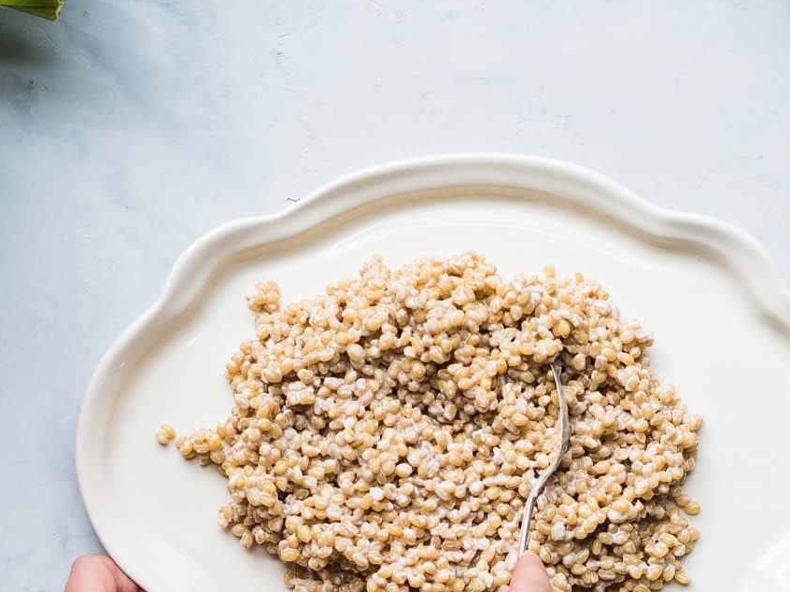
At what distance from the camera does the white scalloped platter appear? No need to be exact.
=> 24 inches.
